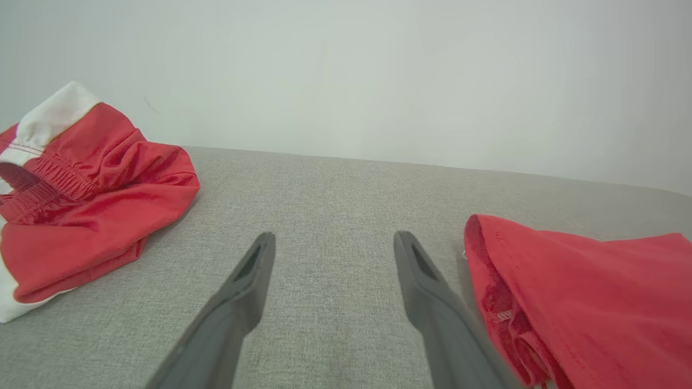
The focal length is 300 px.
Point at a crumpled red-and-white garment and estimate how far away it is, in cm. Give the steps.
Pixel: (87, 200)
Edge pixels: (10, 127), (115, 269)
Size in pixels = √((115 − 10)² + (269 − 127)²) = 177 px
Actual size ≈ 12.8 cm
Distance from the camera = focal length × actual size / size in pixels = 300 × 12.8 / 177 = 21.7 cm
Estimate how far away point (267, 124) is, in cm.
57.6
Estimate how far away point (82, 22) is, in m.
0.477
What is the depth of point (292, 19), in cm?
48.4
